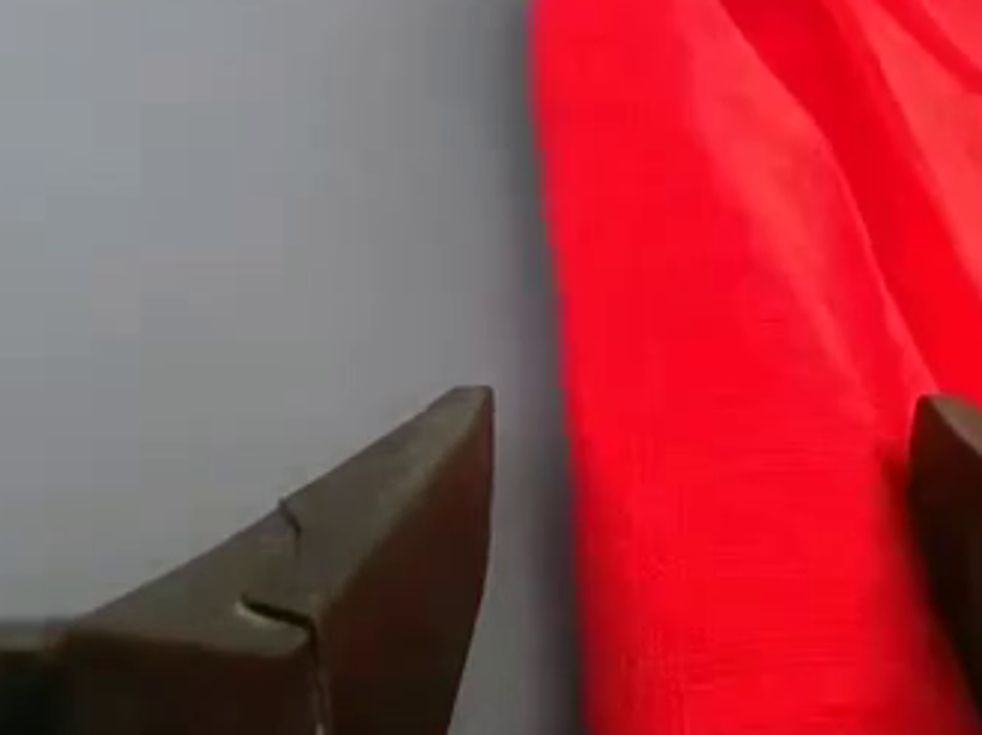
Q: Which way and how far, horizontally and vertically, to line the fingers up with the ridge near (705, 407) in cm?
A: 0.0 cm to the left; 0.1 cm up
